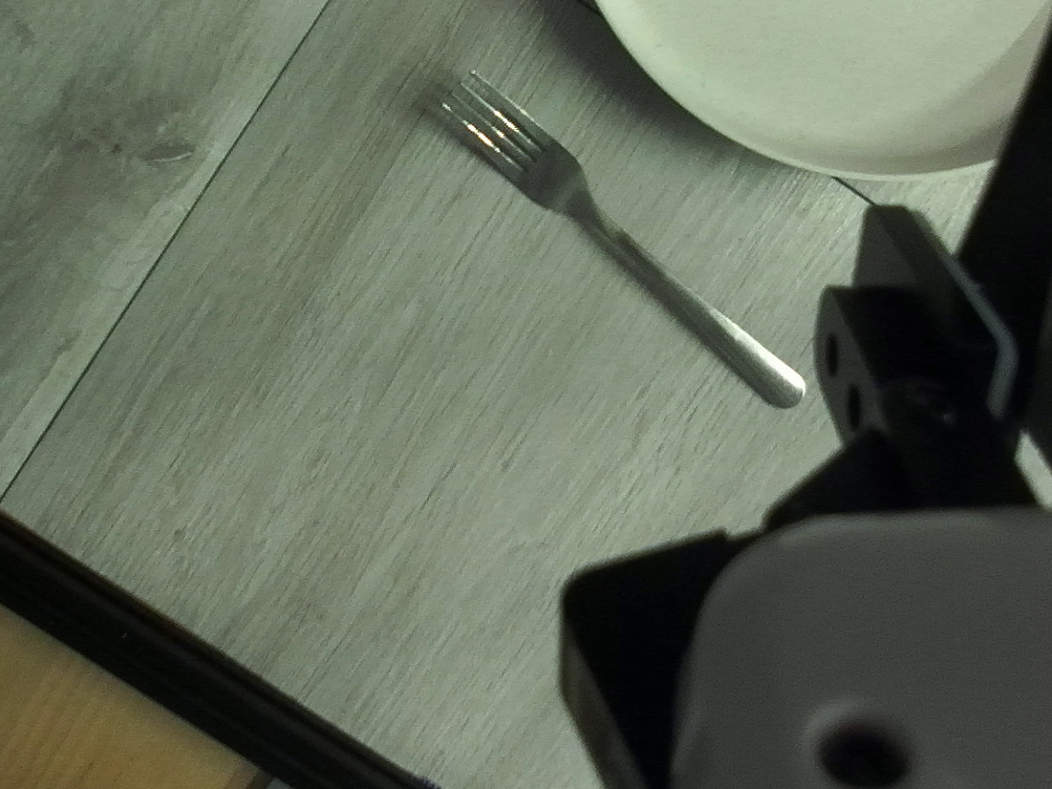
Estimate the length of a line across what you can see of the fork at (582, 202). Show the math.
Physical size ≈ 18.1 cm
Edge pixels: (450, 89), (805, 392)
Apparent size = √((805 - 450)² + (392 - 89)²) = 467 px
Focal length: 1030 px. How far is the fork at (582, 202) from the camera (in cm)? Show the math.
Distance from the camera = focal length × physical size / apparent size = 1030 × 18.1 / 467 = 39.9 cm
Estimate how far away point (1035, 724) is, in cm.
6.6
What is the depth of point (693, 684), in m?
0.074
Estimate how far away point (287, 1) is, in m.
0.391
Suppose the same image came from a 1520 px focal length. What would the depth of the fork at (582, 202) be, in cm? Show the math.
Distance from the camera = focal length × physical size / apparent size = 1520 × 18.1 / 467 = 58.9 cm
